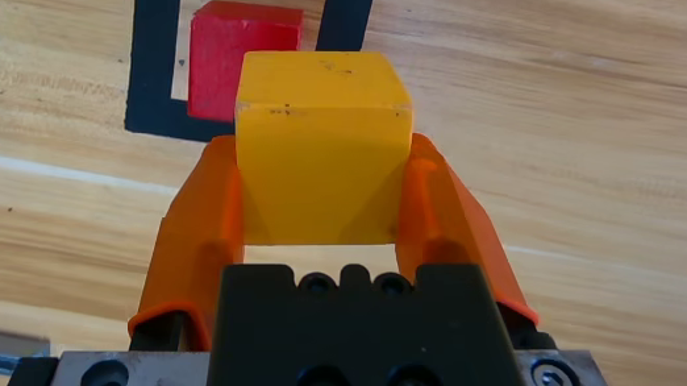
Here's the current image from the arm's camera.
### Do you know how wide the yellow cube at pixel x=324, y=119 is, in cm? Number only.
4.1

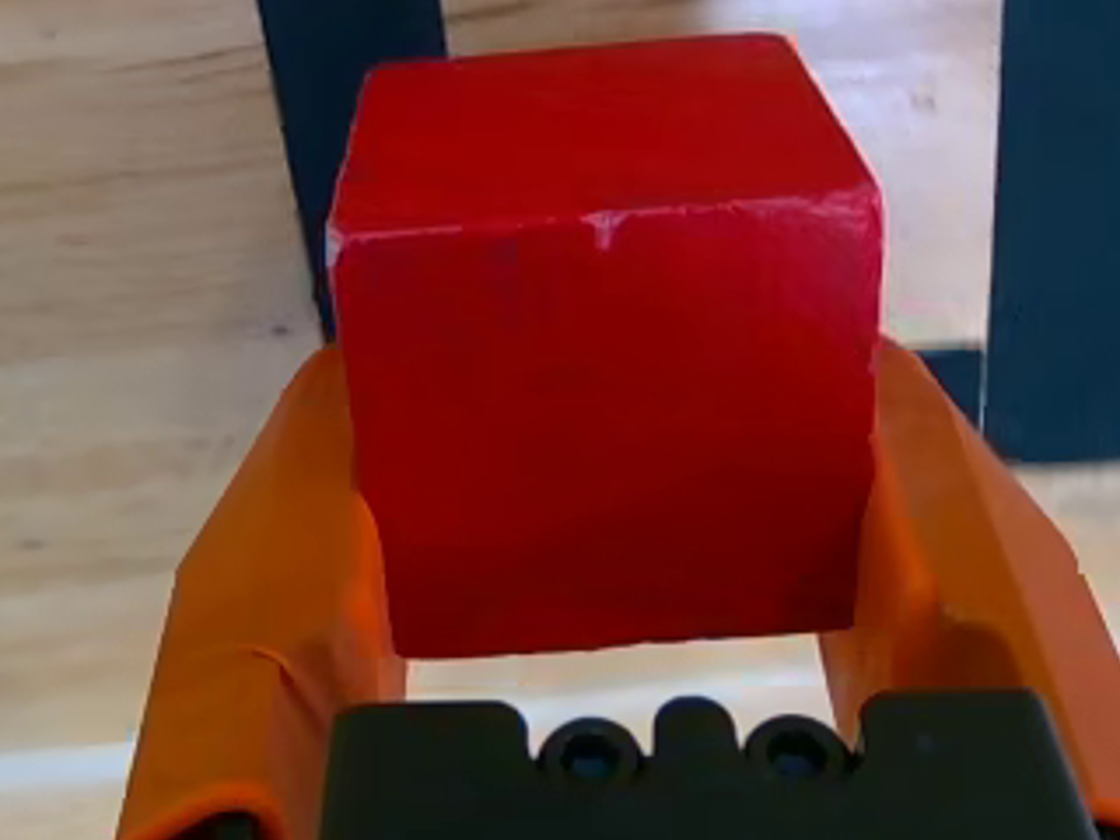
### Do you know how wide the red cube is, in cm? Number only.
4.0

